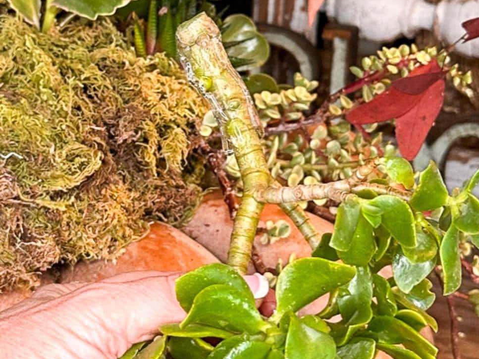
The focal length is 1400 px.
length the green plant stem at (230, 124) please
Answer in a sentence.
It comes to about 0.111 metres.

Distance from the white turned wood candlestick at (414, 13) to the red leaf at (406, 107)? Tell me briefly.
Around 0.410 metres, point to point.

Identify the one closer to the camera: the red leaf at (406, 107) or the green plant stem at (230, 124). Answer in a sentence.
I'd say the green plant stem.

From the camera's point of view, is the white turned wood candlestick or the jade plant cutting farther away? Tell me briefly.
Farther: the white turned wood candlestick

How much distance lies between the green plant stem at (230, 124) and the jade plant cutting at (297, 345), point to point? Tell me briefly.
About 0.113 metres, straight-line.

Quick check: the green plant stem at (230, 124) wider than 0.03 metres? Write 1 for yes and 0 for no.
0

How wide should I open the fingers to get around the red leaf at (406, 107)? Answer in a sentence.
It's about 0.033 metres across.

